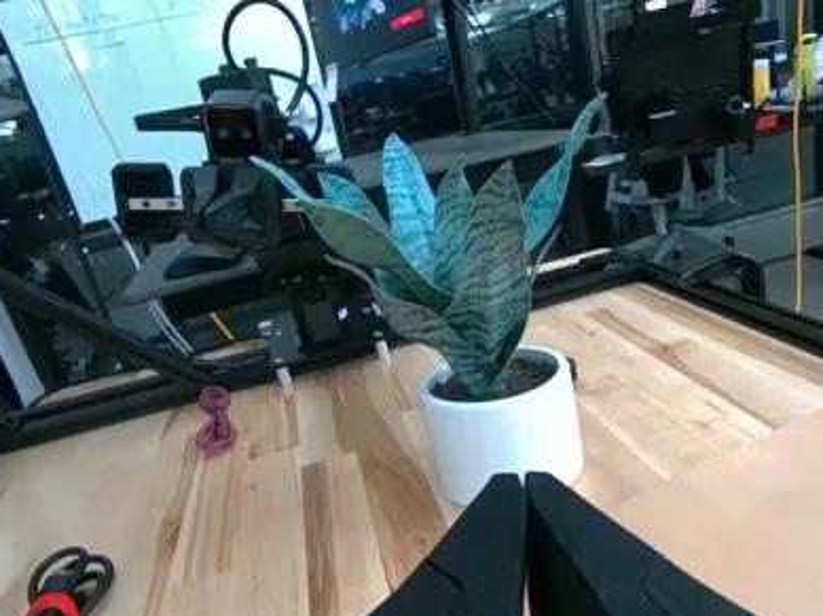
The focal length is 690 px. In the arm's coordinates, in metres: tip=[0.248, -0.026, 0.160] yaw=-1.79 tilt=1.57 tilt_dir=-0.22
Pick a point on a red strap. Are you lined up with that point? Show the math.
Red strap: at (53, 602)
Going straight down, the gripper lands: below the image
Gap right in the image ≈ -0.274 m
Gap up in the image ≈ 0.215 m
Image right, in the arm's axes = (cos(yaw), sin(yaw)) = (cos(-1.79), sin(-1.79)) = (-0.217, -0.976)
Image up, in the arm's axes = (-sin(yaw), cos(yaw)) = (0.976, -0.217)
Move = gap right · image right + gap up · image up = -0.274 · (-0.217, -0.976) + 0.215 · (0.976, -0.217) = (0.269, 0.221) m
New position = tip + move = (0.248, -0.026) + (0.269, 0.221) = (0.517, 0.195) m
Distance to move = √(0.269² + 0.221²) = 0.348 m
Lined up (within 0.02 m)? 0.348 ≥ 0.02, so no
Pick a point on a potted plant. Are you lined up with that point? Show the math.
Potted plant: at (443, 263)
Going straight down, the gripper lands: below the image
Gap right in the image ≈ -0.027 m
Gap up in the image ≈ 0.294 m
Image right, in the arm's axes = (cos(yaw), sin(yaw)) = (cos(-1.79), sin(-1.79)) = (-0.217, -0.976)
Image up, in the arm's axes = (-sin(yaw), cos(yaw)) = (0.976, -0.217)
Move = gap right · image right + gap up · image up = -0.027 · (-0.217, -0.976) + 0.294 · (0.976, -0.217) = (0.293, -0.037) m
New position = tip + move = (0.248, -0.026) + (0.293, -0.037) = (0.541, -0.063) m
Distance to move = √(0.293² + (-0.037)²) = 0.295 m
Lined up (within 0.02 m)? 0.295 ≥ 0.02, so no
